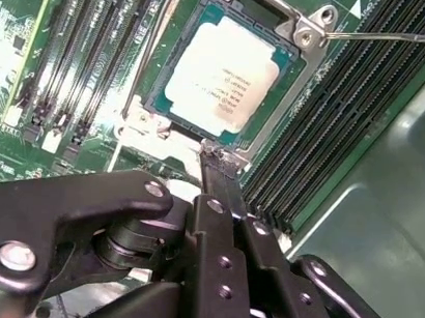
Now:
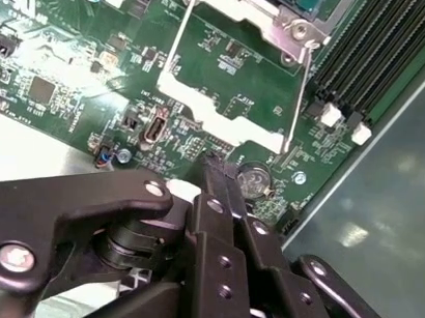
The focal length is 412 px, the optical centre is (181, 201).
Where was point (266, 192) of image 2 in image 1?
hidden
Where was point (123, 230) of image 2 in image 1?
moved
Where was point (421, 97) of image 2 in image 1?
[336, 212]
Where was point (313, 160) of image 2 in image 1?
hidden
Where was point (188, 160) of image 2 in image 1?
hidden
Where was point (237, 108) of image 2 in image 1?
hidden
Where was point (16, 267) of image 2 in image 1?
on the gripper
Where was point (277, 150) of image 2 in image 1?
hidden
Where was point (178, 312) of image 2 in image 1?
on the gripper
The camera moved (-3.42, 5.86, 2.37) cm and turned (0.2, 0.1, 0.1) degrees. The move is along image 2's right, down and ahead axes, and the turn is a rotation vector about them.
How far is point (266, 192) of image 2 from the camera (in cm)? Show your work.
Same point in image 1: hidden, so can't triangulate
Estimated depth ≈ 23.5 cm
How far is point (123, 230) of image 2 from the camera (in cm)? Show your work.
Same point in image 1: it moved, so can't triangulate
Estimated depth ≈ 11.0 cm
